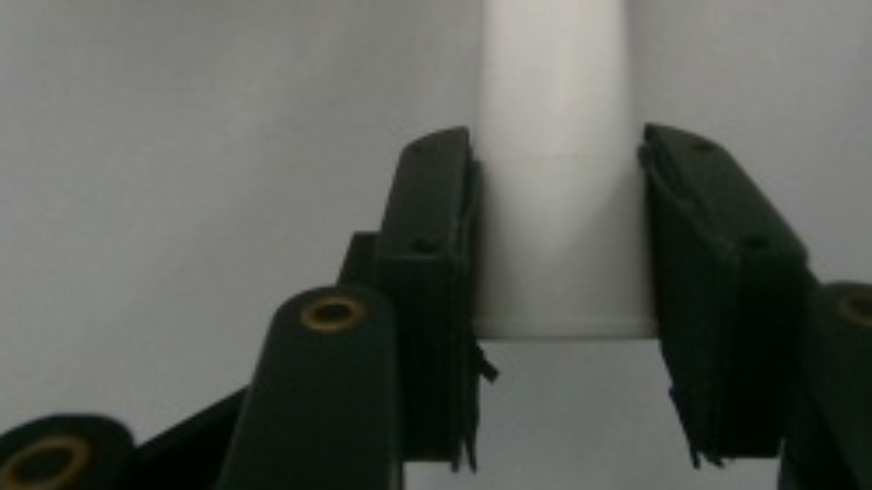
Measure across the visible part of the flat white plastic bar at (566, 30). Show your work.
Real size ~ 1.6 cm
Opposite edges: (486, 32), (626, 30)
Apparent size = sqrt((626 - 486)**2 + (32 - 30)**2) = 140 px
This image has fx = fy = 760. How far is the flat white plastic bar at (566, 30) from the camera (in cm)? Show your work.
Distance from the camera = focal length * real size / apparent size = 760 * 1.6 / 140 = 8.7 cm
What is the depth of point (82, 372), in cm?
14.5
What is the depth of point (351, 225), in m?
0.153
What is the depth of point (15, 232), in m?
0.151
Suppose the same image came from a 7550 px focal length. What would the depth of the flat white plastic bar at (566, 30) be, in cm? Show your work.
Distance from the camera = focal length * real size / apparent size = 7550 * 1.6 / 140 = 86.3 cm
